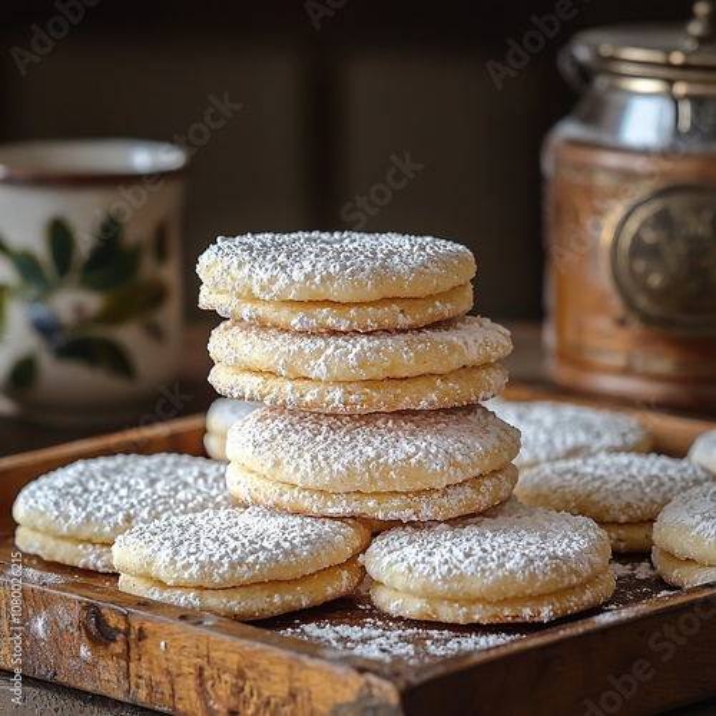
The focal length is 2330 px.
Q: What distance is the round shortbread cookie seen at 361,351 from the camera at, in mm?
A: About 496 millimeters.
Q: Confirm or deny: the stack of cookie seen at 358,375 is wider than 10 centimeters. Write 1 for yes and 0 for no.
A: 0
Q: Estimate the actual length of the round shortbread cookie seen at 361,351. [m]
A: About 0.065 meters.
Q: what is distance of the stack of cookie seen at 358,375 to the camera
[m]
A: About 0.496 meters.
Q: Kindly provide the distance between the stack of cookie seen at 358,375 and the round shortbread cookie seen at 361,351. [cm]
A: About 0.5 centimeters.
